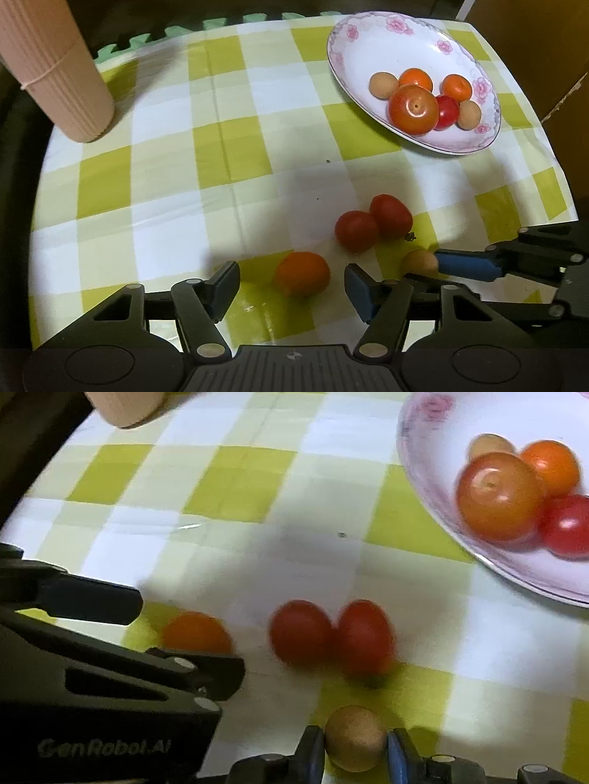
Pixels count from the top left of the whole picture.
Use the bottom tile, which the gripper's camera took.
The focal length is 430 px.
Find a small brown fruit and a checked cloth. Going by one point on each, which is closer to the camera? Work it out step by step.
Small brown fruit: pixel (356, 738), depth ≈ 13.8 cm
Checked cloth: pixel (246, 481), depth ≈ 23.3 cm
Depths: 13.8 < 23.3
Closer to the camera: small brown fruit
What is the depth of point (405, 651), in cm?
19.0
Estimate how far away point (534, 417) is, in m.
0.219
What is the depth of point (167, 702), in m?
0.093
